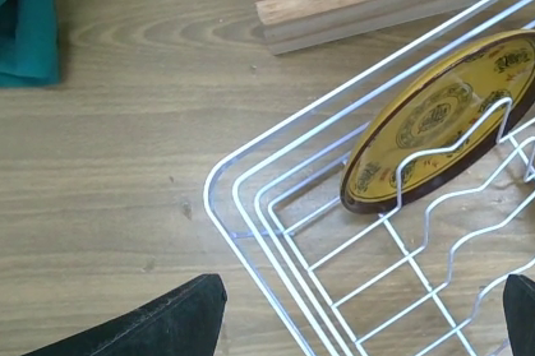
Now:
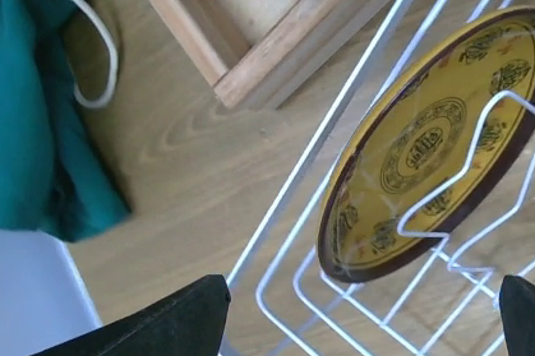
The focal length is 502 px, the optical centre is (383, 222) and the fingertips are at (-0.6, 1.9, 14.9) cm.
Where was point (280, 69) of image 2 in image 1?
[318, 19]
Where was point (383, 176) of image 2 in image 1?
[400, 133]
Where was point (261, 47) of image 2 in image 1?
out of view
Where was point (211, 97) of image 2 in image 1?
[218, 17]
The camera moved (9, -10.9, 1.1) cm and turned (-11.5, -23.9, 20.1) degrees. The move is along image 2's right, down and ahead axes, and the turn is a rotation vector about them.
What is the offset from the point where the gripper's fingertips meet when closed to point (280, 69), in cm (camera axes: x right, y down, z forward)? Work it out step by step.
Match in image 1: (318, 19)
Lens distortion: small
Corrected for the turn = (318, 19) rotated by (11.5, 23.9, -20.1) degrees = (438, -109)
Shift in y = -109 - 69 = -178 px
Pixels from centre = -109 - 222 = -331 px
Depth = (focal length * move down - pixels from centre * move ahead) / shift = (502 * (-10.9) - (-331) * 1.1) / (-178) = (-5471.8 - (-364.1)) / (-178) = -5107.7 / (-178) = 28.7 cm
Right of the camera = (x - centre x) * depth / focal length = (280 - 383) * 28.7 / 502 = -5.9 cm
Down from the camera = (y - centre y) * depth / focal length = (69 - 222) * 28.7 / 502 = -8.7 cm
From the fingertips = (right, down, depth) - fingertips = (-5.9, -8.7, 28.7) - (-0.6, 1.9, 14.9) = (-5.3, -10.6, 13.8) cm
Between the fingers? no
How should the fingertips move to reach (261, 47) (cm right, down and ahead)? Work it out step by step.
Match in image 1: out of view, so can't triangulate
Estimated depth ≈ 27.4 cm
Right of the camera = (x - centre x) * depth / focal length = (261 - 383) * 27.4 / 502 = -6.7 cm
Down from the camera = (y - centre y) * depth / focal length = (47 - 222) * 27.4 / 502 = -9.6 cm
From the fingertips = (right, down, depth) - fingertips = (-6.7, -9.6, 27.4) - (-0.6, 1.9, 14.9) = (-6.1, -11.5, 12.5) cm
Between the fingers? no
